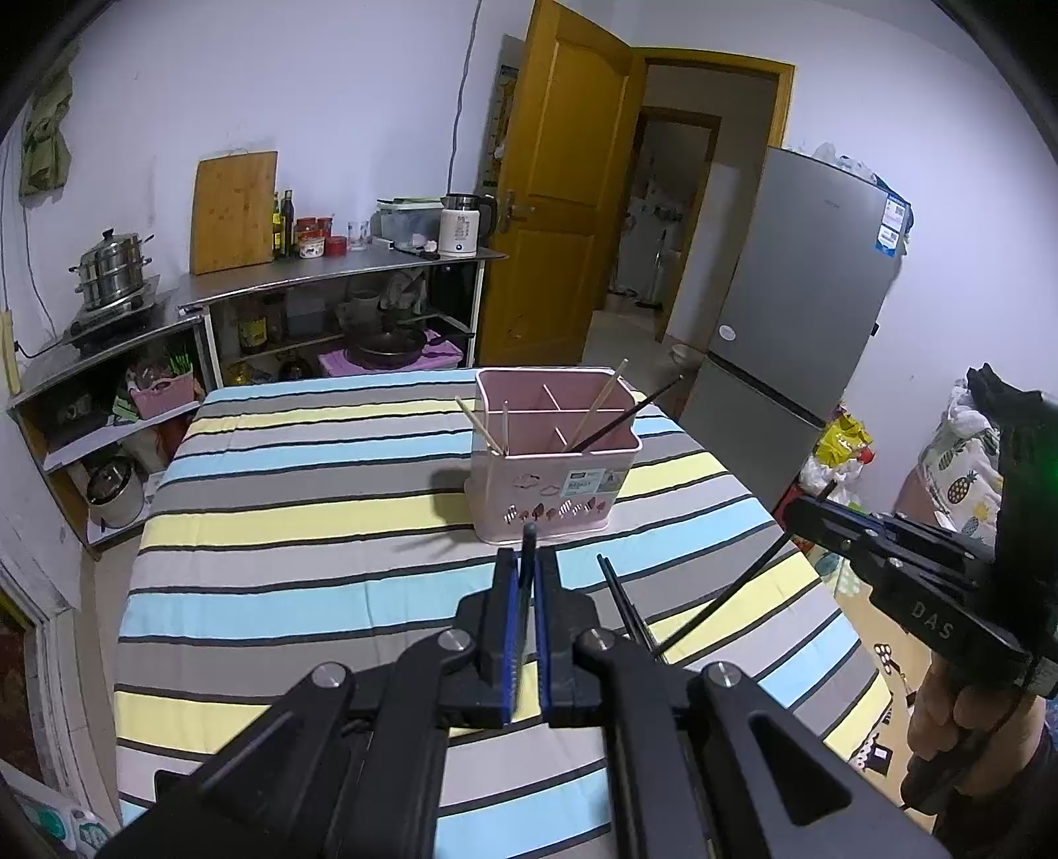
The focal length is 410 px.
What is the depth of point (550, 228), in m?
1.675
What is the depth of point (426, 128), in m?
1.294
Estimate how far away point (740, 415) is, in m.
1.242
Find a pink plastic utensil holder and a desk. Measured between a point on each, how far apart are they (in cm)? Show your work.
Pink plastic utensil holder: pixel (556, 463), depth ~ 34.8 cm
Desk: pixel (298, 529), depth ~ 35.4 cm
Difference in the image plane ~ 25.9 cm
Depth difference = 35.4 - 34.8 = 0.6 cm
Total distance = sqrt(difference in the image plane**2 + depth difference**2) = sqrt(25.9**2 + 0.6**2) = 25.9 cm
